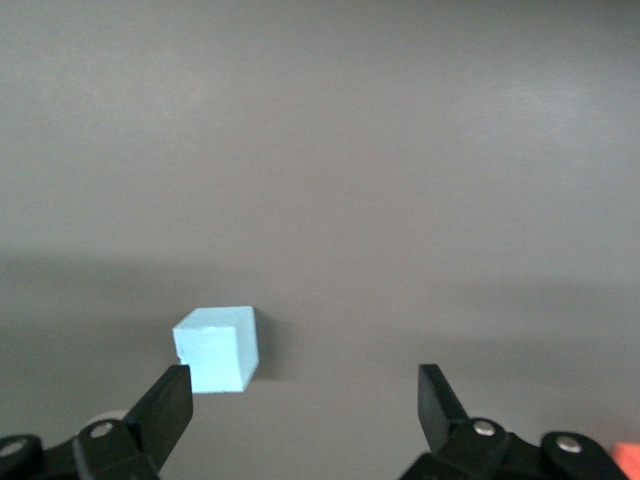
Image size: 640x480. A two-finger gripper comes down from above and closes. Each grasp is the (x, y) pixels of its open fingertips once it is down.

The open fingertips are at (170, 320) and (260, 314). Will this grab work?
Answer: Yes

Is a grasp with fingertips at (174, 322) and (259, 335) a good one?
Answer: Yes

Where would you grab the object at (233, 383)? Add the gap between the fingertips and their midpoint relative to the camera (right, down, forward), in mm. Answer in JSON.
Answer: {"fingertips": [[171, 334], [263, 340]], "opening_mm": 88, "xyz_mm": [-100, 91, 366]}

